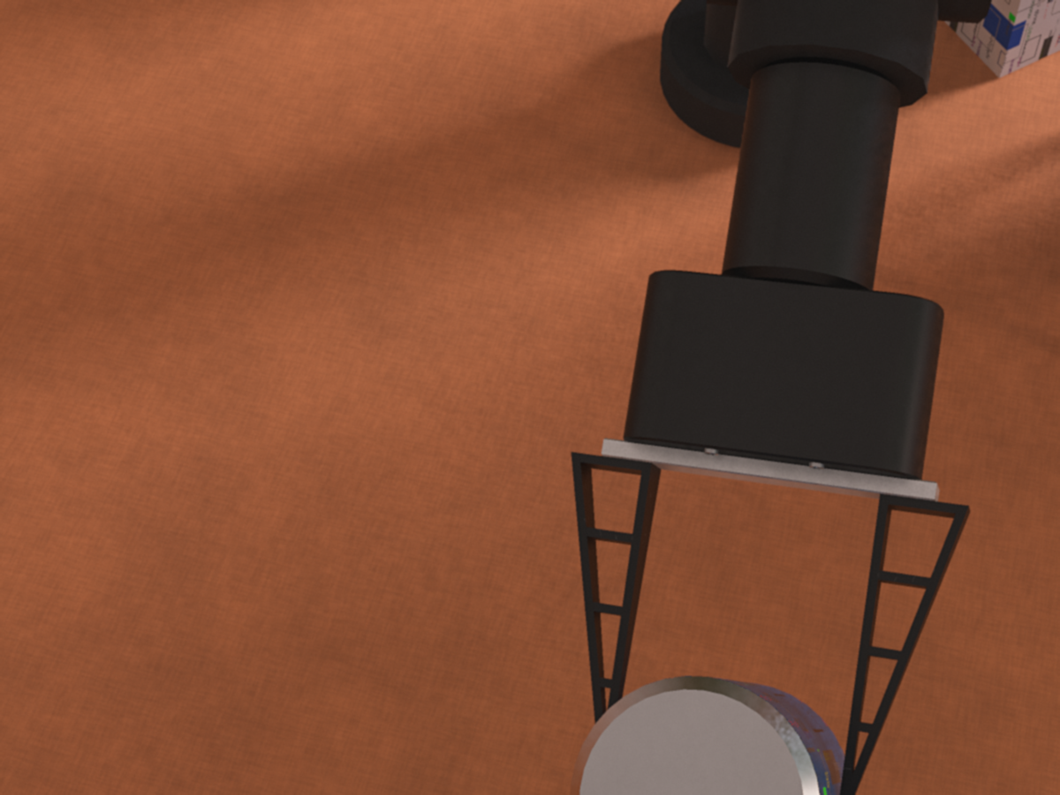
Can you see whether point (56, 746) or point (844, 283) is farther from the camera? point (56, 746)
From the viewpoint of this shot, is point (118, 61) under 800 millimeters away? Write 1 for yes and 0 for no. 0
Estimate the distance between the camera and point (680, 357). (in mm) Maybe 585 millimeters.
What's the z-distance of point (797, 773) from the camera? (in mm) Roughly 518 millimeters.
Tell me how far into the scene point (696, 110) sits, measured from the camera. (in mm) It's about 1024 millimeters away.
